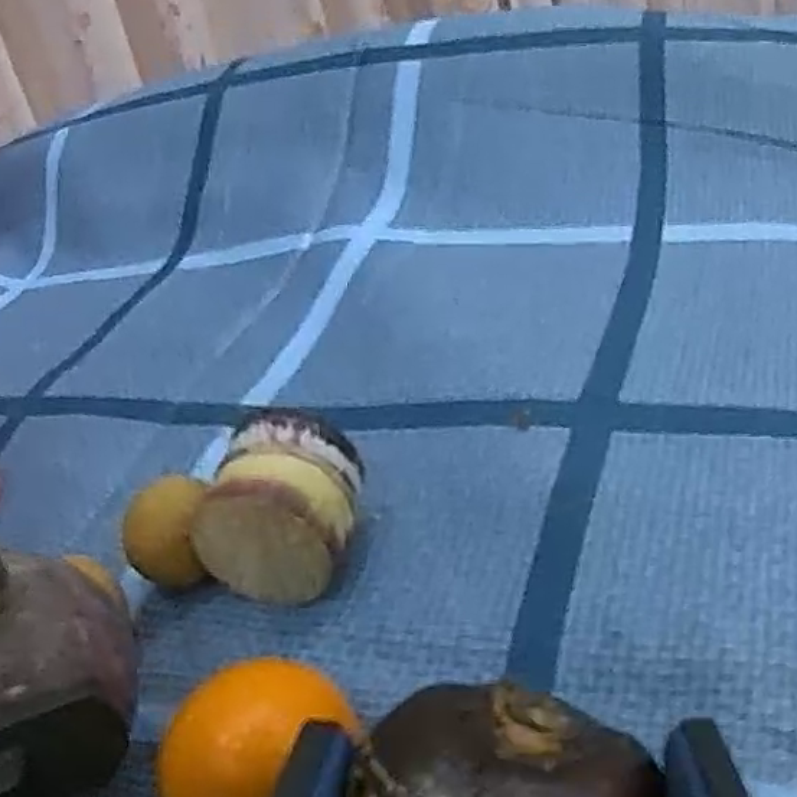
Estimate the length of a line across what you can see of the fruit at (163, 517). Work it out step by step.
True span ≈ 2.6 cm
Opposite edges: (162, 588), (164, 477)
Span in the image = √((164 − 162)² + (588 − 477)²) = 111 px
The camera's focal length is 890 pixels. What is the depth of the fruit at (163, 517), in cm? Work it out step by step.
Depth = focal length × true span / span in the image = 890 × 2.6 / 111 = 20.8 cm
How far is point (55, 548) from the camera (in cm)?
22.8
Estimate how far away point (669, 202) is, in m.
0.299
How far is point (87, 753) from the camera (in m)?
0.132
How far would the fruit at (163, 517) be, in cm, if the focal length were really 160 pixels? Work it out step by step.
Depth = focal length × true span / span in the image = 160 × 2.6 / 111 = 3.7 cm
